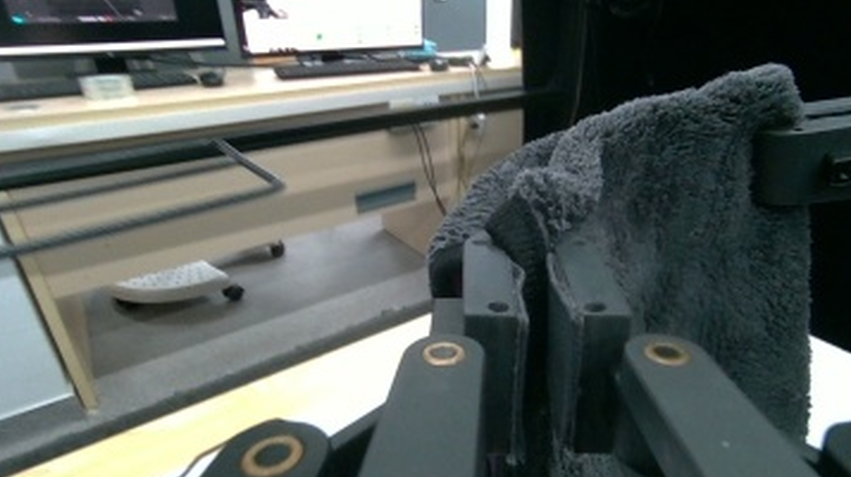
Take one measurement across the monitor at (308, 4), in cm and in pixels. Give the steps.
Actual span ≈ 60.1 cm
Endpoints: (234, 7), (419, 1)
Span in the image = √((419 - 234)² + (7 - 1)²) = 185 px
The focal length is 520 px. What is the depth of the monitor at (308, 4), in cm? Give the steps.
Depth = focal length × actual span / span in the image = 520 × 60.1 / 185 = 168.9 cm
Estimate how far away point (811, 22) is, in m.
1.138
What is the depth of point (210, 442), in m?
0.444
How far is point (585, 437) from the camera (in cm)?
7.9
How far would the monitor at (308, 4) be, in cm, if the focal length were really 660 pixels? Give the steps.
Depth = focal length × actual span / span in the image = 660 × 60.1 / 185 = 214.4 cm
